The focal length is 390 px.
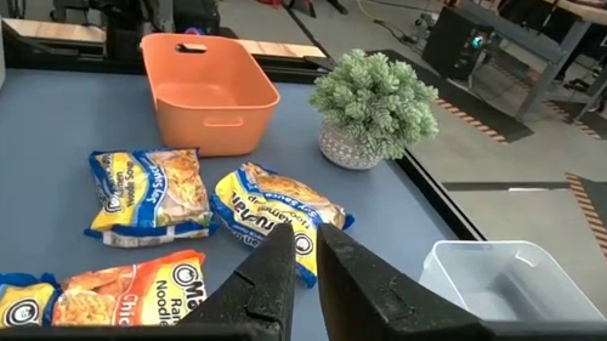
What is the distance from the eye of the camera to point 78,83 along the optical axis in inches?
21.06

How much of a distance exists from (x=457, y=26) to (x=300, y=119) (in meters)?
3.38

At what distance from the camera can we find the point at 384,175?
21.22 inches

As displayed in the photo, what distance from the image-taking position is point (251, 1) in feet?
13.38

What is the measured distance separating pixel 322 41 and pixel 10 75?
10.788 ft

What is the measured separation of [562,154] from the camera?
2880 mm

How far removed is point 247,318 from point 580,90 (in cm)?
420.6

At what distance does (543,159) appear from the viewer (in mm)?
2746

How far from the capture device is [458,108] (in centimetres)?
310.1

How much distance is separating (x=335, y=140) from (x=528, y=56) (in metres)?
3.70

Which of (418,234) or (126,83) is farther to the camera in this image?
(126,83)

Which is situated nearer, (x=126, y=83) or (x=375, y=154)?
(x=375, y=154)

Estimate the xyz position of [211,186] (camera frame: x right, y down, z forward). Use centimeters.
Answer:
(-10.3, 1.8, 43.6)

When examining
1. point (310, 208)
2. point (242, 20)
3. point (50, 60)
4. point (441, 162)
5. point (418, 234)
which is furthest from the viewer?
point (242, 20)

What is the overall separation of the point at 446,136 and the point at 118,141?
2493mm

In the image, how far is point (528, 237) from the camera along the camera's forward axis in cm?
200.0

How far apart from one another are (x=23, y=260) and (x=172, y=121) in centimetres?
19.4

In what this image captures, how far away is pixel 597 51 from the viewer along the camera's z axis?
124.28 inches

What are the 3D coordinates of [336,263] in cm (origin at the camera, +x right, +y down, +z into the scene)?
(0.7, 1.9, 8.3)

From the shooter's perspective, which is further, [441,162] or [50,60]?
[441,162]

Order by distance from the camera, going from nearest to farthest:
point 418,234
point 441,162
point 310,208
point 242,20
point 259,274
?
point 259,274
point 310,208
point 418,234
point 441,162
point 242,20

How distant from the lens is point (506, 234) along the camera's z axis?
1972 mm

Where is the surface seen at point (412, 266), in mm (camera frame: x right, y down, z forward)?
(112, 100, 418)
